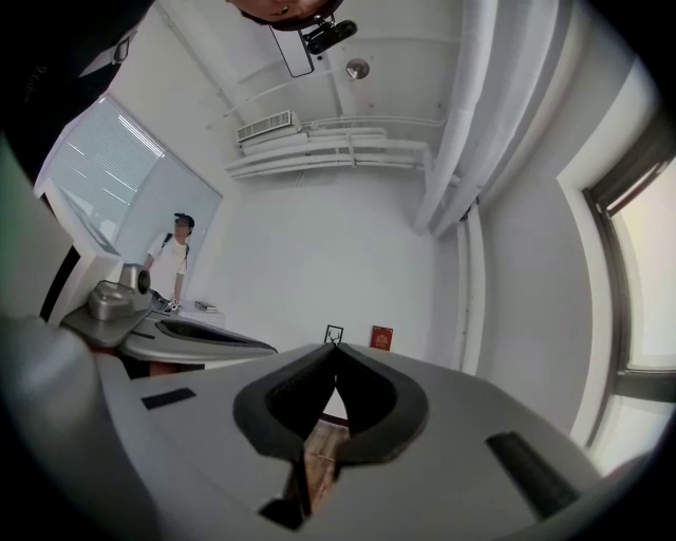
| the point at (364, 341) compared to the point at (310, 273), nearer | The point at (364, 341) |
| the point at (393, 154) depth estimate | 1.48 m |
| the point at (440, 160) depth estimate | 0.72 m |
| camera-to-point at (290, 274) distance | 1.67 m |
